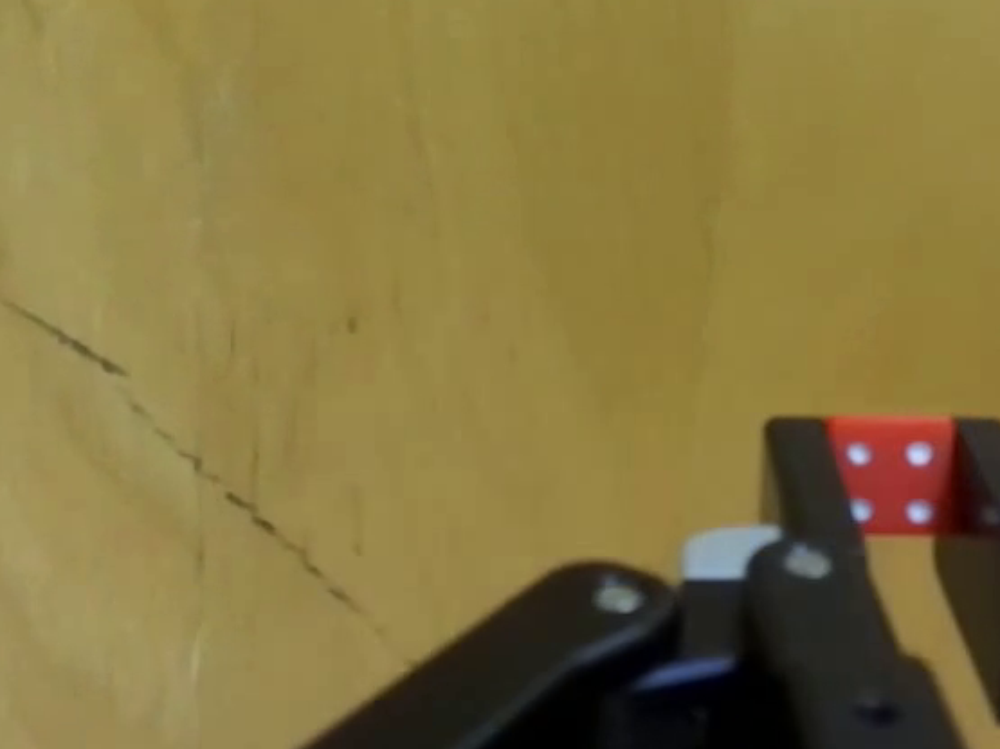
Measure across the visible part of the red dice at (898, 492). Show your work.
Real size ~ 1.5 cm
Edge pixels: (892, 417), (902, 535)
Size in the image = sqrt((902 - 892)**2 + (535 - 417)**2) = 118 px
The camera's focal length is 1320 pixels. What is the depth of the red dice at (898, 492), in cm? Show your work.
Depth = focal length * real size / size in the image = 1320 * 1.5 / 118 = 16.8 cm
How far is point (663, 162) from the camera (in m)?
0.195
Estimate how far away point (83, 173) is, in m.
0.202
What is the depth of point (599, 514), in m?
0.210
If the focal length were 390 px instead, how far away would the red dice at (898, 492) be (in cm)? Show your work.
Depth = focal length * real size / size in the image = 390 * 1.5 / 118 = 5.0 cm
